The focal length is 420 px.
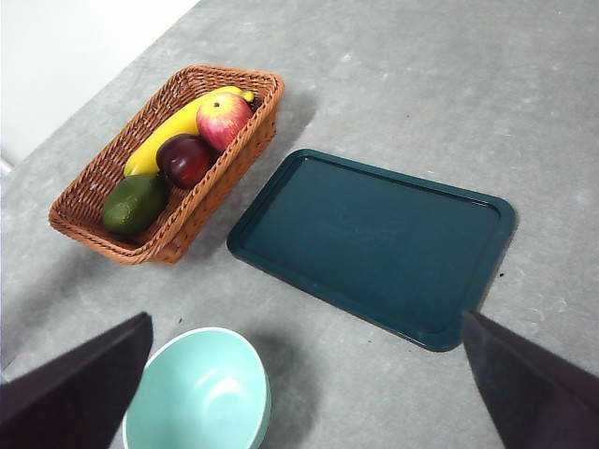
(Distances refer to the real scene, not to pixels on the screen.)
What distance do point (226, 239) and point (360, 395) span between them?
23.2 cm

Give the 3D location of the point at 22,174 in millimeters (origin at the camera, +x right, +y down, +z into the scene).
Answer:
(-467, -80, 697)

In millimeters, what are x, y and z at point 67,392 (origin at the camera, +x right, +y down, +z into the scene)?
(-49, 35, 86)

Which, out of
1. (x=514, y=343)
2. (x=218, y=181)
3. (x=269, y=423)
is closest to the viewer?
(x=514, y=343)

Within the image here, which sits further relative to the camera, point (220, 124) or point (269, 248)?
point (220, 124)

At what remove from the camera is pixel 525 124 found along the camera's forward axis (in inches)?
18.02

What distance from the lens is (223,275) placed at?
0.460 m

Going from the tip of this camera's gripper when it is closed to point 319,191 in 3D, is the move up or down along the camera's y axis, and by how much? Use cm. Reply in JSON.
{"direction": "up", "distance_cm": 6.7}

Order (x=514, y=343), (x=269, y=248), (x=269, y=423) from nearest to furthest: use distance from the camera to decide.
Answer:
(x=514, y=343), (x=269, y=423), (x=269, y=248)

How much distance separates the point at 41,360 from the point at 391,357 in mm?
379

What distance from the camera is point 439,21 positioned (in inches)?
24.01

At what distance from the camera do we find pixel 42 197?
0.643 m

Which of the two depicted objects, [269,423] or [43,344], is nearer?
[269,423]

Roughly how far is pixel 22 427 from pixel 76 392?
1.4 cm

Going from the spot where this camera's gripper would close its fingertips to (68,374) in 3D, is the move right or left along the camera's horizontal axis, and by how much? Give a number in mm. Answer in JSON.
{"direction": "left", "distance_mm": 50}

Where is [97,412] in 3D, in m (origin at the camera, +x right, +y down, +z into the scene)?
(-0.048, 0.043, 0.097)

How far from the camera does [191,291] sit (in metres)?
0.460

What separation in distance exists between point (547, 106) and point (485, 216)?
0.539ft

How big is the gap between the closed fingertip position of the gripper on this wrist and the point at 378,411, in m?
0.252

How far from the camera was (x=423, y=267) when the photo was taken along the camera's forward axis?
392 mm

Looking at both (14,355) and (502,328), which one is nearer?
(502,328)

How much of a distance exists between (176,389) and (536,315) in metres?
0.310

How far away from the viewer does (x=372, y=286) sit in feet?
1.299

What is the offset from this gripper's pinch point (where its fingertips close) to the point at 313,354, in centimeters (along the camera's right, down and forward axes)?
(0.4, 8.8, 25.7)

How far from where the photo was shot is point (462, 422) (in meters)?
0.316

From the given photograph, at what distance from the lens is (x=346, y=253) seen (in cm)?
42.5

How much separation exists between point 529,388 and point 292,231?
379 millimetres
